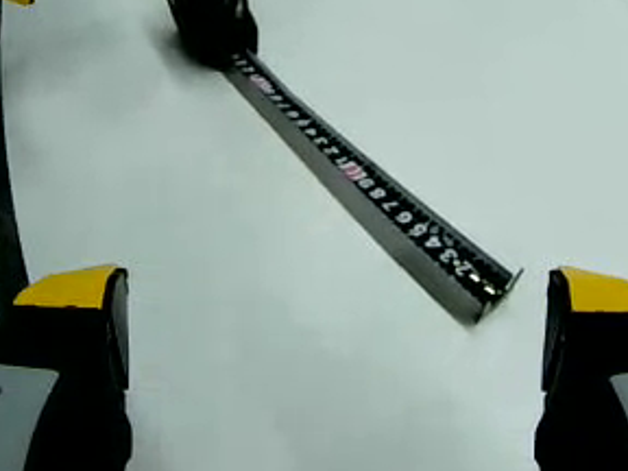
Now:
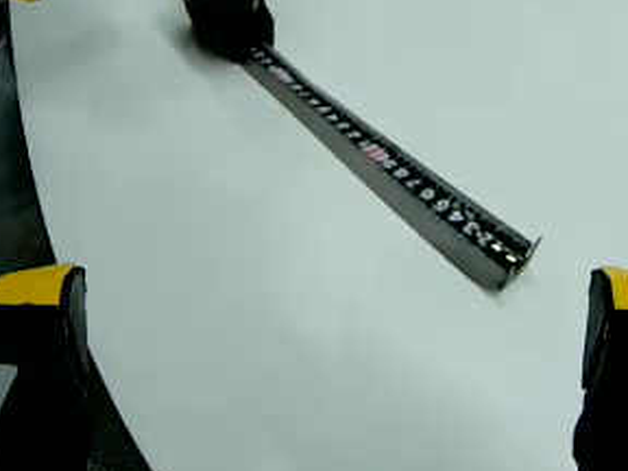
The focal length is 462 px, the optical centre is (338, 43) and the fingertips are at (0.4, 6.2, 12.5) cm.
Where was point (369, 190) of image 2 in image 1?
[344, 210]
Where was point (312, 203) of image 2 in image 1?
[284, 221]
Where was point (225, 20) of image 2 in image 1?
[207, 26]
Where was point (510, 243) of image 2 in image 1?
[489, 273]
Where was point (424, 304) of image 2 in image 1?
[393, 333]
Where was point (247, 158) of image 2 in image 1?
[221, 170]
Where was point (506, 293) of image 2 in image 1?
[482, 325]
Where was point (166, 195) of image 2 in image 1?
[139, 204]
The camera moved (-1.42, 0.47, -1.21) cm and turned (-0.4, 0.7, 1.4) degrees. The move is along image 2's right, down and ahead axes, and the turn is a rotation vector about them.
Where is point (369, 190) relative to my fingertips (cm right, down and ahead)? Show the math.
Match in image 1: (344, 210)
Lens distortion: small
Without the rotation = (344, 210) rotated by (0.4, -0.7, -1.4) degrees = (342, 206)
Parallax in x = 342 - 369 = -27 px
Pixels from centre = 342 - 338 = 4 px
Depth = (focal length × move right - pixels from centre × move ahead) / parallax = (462 × (-1.42) - 4 × (-1.21)) / (-27) = (-656.04 - (-4.84)) / (-27) = -651.2 / (-27) = 24.1 cm
Right of the camera ≈ 1.7 cm
Down from the camera ≈ 8.0 cm
Offset = (right, down, depth) - fingertips = (1.7, 8.0, 24.1) - (0.4, 6.2, 12.5) = (1.3, 1.8, 11.6) cm
Is that point where the fingertips would close? no
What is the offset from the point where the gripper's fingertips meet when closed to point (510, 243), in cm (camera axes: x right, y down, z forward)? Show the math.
Match in image 1: (489, 273)
Lens distortion: too large to triangulate
Depth by eye ≈ 19.3 cm
Right of the camera ≈ 8.1 cm
Down from the camera ≈ 9.4 cm
Offset = (right, down, depth) - fingertips = (8.1, 9.4, 19.3) - (0.4, 6.2, 12.5) = (7.7, 3.2, 6.8) cm
Is that point where the fingertips would close? no
